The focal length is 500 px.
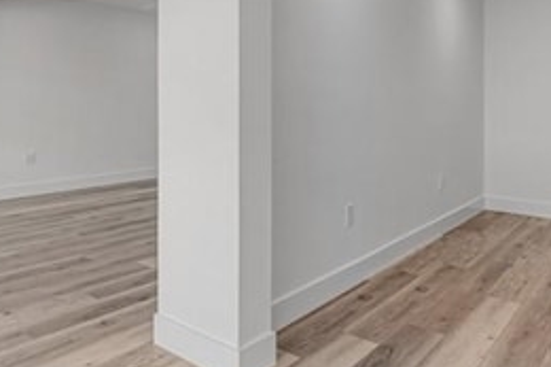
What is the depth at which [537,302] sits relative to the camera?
3532 millimetres

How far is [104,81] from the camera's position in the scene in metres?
6.50

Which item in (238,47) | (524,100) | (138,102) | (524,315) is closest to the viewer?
(238,47)

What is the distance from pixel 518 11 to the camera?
582cm

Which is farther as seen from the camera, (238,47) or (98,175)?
(98,175)

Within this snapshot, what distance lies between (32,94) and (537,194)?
18.7ft

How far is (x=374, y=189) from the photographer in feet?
12.3

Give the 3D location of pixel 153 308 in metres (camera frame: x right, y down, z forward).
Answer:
(-0.72, 0.69, 2.95)

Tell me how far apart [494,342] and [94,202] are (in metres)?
4.13

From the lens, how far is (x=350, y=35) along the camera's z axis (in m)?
3.31

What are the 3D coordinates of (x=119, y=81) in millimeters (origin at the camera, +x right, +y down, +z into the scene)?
(-2215, -1436, 6709)

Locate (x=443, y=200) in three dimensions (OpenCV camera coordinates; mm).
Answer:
(1421, 89, 5008)

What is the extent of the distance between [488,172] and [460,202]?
3.12 ft

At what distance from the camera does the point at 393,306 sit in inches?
128

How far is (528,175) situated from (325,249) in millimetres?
3656

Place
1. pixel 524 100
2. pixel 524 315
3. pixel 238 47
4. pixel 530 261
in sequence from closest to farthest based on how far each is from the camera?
pixel 238 47, pixel 524 315, pixel 530 261, pixel 524 100

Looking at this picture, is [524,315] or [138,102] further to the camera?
[138,102]

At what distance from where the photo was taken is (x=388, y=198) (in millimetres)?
3962

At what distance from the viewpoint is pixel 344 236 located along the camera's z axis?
3.40m

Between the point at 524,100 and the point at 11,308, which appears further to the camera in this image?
the point at 524,100

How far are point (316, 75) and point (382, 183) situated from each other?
1141 millimetres

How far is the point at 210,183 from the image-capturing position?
224cm

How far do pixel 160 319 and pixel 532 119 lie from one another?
192 inches
